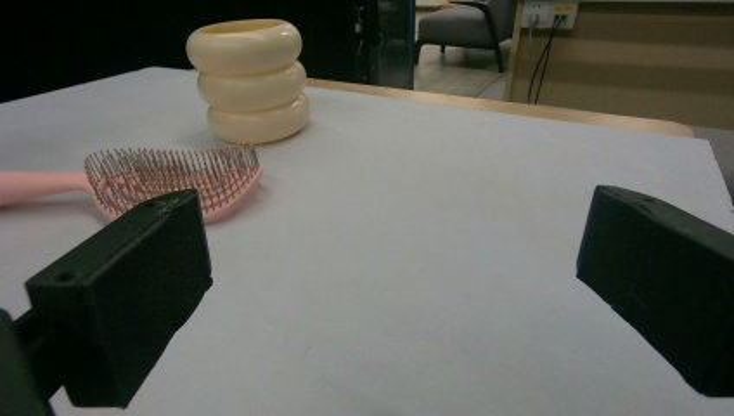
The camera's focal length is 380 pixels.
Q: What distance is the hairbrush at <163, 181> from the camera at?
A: approximately 28.0cm
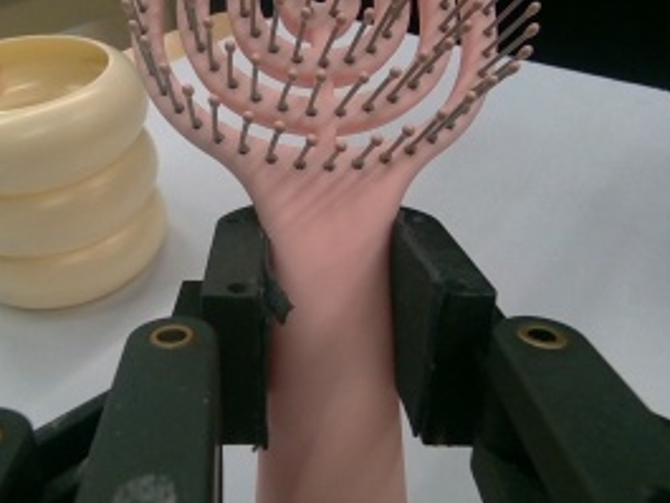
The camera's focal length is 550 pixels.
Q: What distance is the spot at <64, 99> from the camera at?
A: approximately 19.6cm
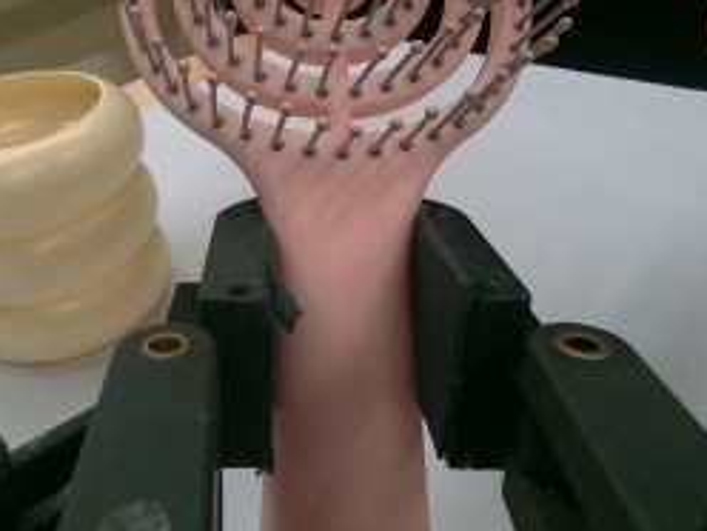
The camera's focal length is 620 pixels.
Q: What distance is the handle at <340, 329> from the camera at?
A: approximately 9.2cm
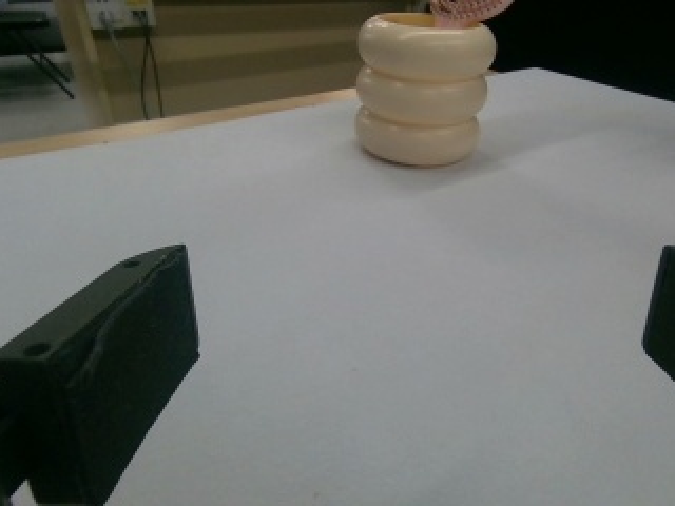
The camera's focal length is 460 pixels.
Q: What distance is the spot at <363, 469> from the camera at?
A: approximately 15.4cm
